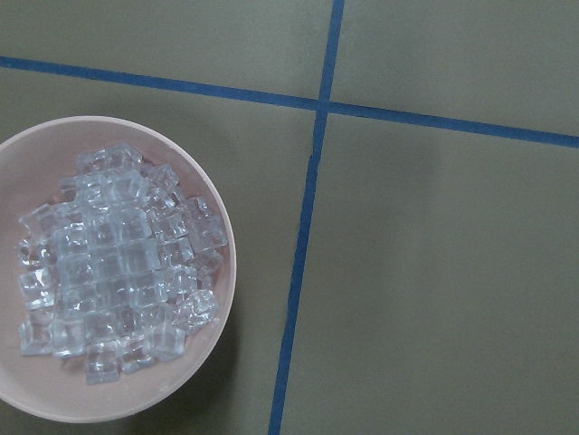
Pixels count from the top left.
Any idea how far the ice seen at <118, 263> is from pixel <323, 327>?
17.7 centimetres

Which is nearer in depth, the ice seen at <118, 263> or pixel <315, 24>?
the ice seen at <118, 263>

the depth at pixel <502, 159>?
37.1 centimetres

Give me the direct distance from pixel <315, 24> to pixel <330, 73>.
4.7 centimetres

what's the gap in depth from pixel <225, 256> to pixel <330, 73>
6.3 centimetres

